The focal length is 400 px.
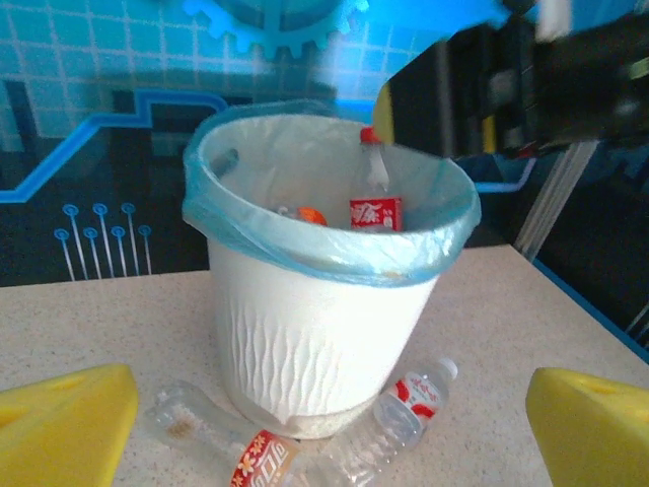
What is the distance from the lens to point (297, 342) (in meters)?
0.346

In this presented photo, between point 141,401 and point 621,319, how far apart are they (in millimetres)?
802

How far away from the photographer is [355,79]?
0.571 m

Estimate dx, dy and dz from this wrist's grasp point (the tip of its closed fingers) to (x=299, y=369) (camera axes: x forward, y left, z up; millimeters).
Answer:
(277, 25, -85)

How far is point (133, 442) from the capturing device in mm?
422

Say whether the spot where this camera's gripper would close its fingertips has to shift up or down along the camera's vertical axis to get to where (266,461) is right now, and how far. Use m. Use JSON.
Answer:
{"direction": "down", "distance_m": 0.171}

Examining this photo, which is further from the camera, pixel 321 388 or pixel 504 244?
pixel 504 244

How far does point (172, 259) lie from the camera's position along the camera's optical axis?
641mm

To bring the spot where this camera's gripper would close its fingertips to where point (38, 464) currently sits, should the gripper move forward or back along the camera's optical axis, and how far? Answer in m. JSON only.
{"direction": "back", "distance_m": 0.028}

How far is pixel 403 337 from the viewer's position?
39.2 centimetres

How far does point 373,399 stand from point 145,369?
288 mm

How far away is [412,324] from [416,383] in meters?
0.119

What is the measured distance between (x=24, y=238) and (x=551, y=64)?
64.6 centimetres

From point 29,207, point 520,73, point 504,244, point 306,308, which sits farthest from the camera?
point 504,244

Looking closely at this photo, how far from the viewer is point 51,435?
6.8 cm

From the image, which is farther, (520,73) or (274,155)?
(274,155)

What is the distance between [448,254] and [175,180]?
0.420 m

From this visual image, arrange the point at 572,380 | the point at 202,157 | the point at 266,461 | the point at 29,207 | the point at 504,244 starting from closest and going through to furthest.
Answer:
the point at 572,380 < the point at 202,157 < the point at 266,461 < the point at 29,207 < the point at 504,244

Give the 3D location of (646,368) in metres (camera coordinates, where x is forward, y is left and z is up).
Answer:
(0.630, -0.519, -0.203)

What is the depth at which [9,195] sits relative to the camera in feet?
1.676

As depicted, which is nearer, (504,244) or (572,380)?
(572,380)

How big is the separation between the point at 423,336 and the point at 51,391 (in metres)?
0.594

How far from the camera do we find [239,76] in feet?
1.706

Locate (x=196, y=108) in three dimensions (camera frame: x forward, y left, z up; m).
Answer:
(0.524, 0.171, 0.180)

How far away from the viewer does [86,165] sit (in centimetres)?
52.1

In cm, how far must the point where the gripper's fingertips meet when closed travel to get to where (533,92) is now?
17.7

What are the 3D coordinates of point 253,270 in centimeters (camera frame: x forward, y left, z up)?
(30.9, 5.6, -2.1)
